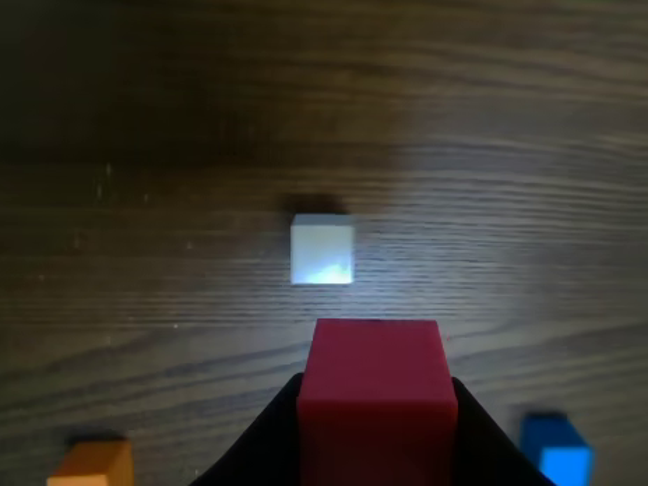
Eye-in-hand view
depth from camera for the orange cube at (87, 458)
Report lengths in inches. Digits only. 8.4
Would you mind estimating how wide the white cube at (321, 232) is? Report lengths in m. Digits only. 0.027
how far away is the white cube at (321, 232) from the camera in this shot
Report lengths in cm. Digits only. 20.2
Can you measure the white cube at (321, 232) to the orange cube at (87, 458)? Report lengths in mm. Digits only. 157
